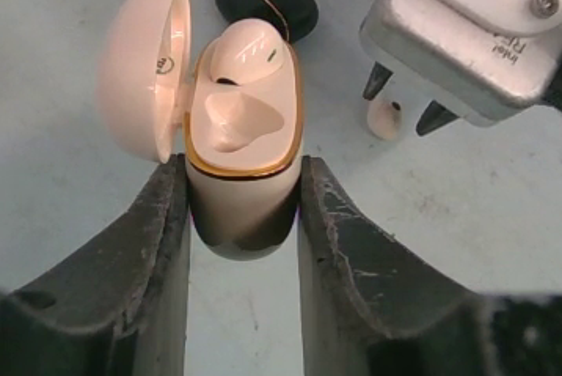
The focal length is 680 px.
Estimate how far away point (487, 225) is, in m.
0.303
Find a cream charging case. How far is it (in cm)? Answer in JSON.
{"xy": [157, 99], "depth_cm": 11.7}
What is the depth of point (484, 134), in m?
0.336
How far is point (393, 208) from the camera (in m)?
0.302
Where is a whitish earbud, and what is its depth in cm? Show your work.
Location: (245, 49)
Opposite edges: (212, 51), (283, 51)
Span in pixels = 283 - 212 = 71 px
Actual span: about 1.5 cm
Depth = focal length * actual span / span in pixels = 680 * 1.5 / 71 = 14.4 cm
